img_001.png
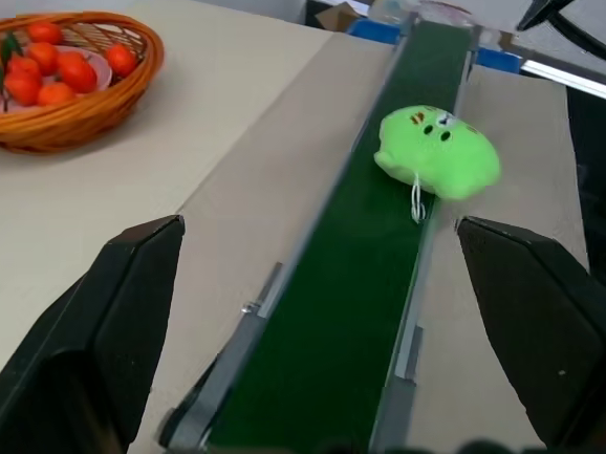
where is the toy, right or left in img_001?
right
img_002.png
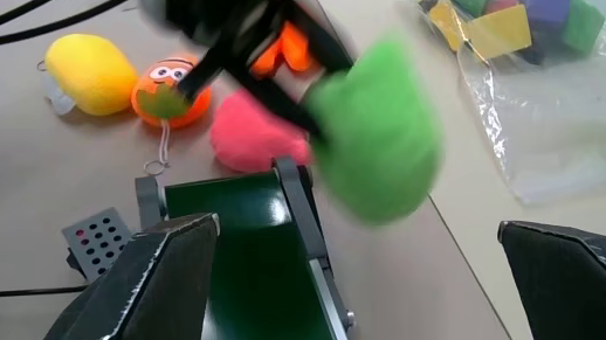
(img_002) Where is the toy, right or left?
left
